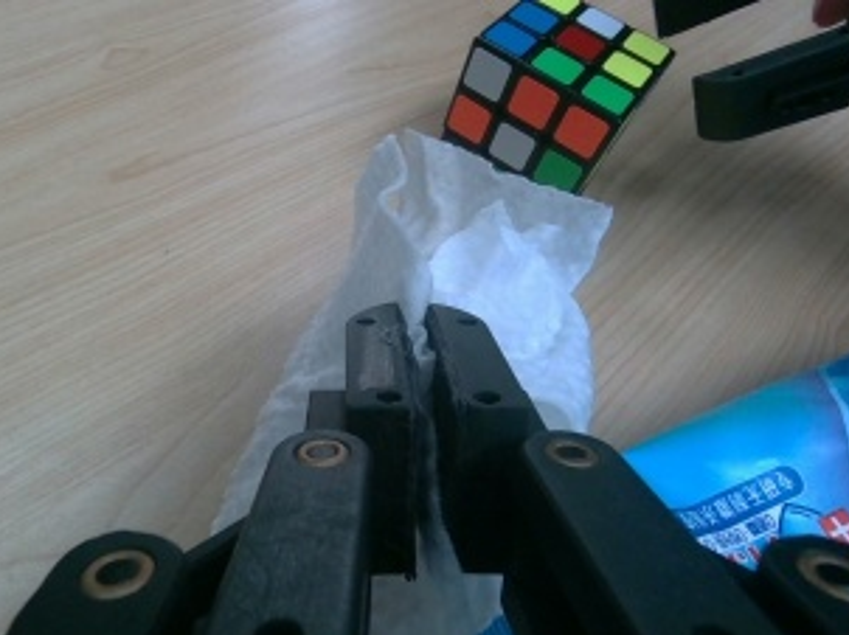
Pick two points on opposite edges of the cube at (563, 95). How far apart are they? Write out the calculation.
True size ≈ 5.4 cm
Endpoints: (473, 48), (620, 125)
Size in pixels = √((620 - 473)² + (125 - 48)²) = 166 px
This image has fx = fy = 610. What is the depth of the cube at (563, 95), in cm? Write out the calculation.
Distance = focal length × true size / size in pixels = 610 × 5.4 / 166 = 19.8 cm
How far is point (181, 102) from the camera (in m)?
0.243
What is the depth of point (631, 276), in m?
0.233
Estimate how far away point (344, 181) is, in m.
0.235
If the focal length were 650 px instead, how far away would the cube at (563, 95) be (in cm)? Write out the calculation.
Distance = focal length × true size / size in pixels = 650 × 5.4 / 166 = 21.1 cm
